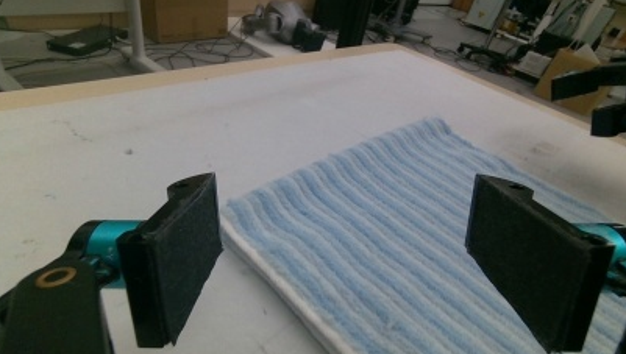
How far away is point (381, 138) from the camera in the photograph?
31.4 centimetres

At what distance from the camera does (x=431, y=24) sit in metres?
3.882

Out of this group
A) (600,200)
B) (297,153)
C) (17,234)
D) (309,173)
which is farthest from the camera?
(600,200)

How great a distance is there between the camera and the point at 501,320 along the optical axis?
190 millimetres

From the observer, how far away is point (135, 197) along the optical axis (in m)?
0.212

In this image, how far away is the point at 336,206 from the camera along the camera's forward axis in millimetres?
240

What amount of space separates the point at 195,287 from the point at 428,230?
0.193 m

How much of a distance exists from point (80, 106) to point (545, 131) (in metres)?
0.516

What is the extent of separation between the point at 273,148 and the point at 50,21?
7.584ft

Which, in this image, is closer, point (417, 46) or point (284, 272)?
point (284, 272)

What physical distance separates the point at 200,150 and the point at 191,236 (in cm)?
19.6

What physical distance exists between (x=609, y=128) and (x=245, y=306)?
30.7 cm

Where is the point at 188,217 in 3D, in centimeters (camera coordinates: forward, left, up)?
(7.9, 2.9, -0.9)

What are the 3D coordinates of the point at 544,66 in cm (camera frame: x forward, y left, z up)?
(279.6, -191.2, 91.7)

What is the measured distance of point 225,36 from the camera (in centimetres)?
238.3

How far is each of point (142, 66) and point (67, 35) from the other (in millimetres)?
530

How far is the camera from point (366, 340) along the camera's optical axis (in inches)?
6.54

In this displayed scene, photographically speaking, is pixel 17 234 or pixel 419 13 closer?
pixel 17 234

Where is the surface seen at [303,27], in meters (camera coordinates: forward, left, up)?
(2.319, 0.065, 1.026)

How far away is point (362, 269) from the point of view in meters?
0.201

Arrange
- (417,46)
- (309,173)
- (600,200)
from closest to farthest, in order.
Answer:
(309,173) → (600,200) → (417,46)

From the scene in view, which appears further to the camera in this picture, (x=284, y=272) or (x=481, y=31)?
(x=481, y=31)

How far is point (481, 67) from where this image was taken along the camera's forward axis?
3.053 metres
